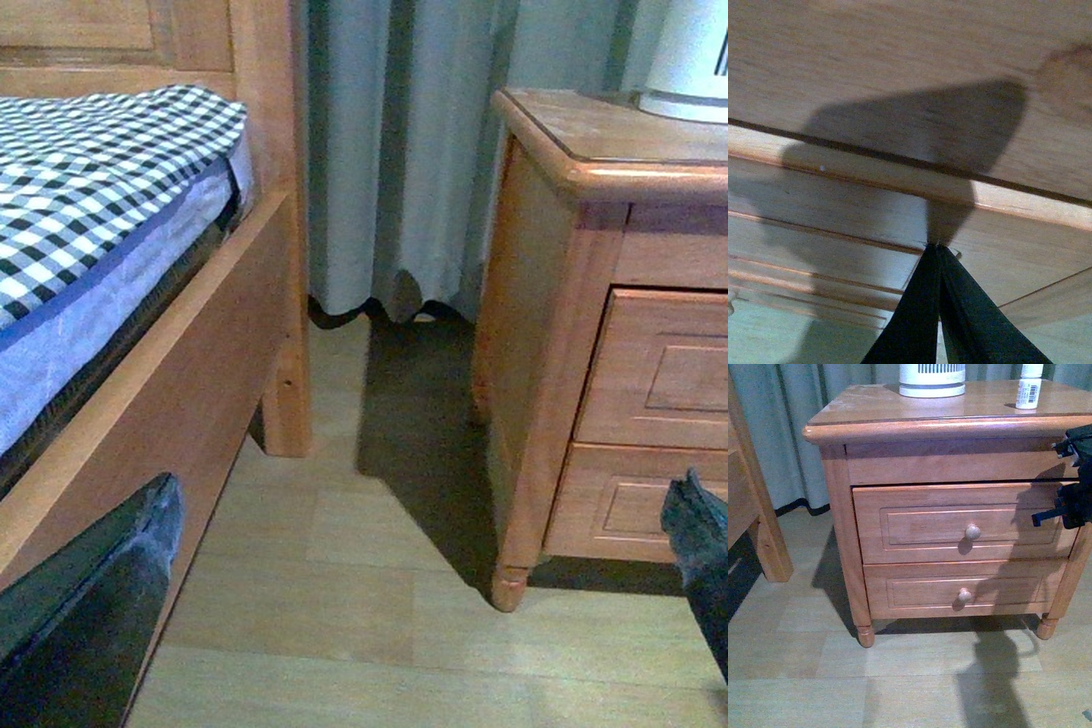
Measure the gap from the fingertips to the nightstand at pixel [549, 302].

16.0 in

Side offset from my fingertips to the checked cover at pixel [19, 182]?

left 8.2 in

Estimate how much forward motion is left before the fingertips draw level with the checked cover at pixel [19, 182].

10.9 in

